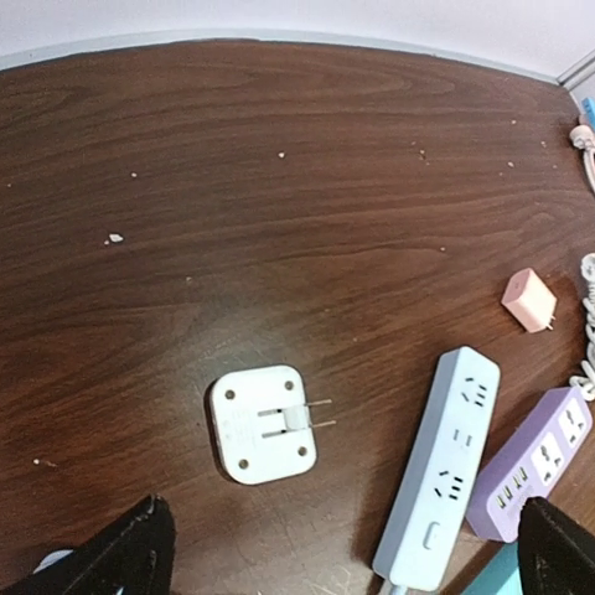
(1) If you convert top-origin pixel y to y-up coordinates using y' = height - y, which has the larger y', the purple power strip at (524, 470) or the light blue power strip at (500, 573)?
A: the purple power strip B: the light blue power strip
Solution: A
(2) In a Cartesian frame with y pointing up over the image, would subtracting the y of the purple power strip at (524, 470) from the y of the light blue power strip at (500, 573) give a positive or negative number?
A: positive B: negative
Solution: B
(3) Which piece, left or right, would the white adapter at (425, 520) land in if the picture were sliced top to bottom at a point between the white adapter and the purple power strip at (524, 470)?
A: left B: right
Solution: A
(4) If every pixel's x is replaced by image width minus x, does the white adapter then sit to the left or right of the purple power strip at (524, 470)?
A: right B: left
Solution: A
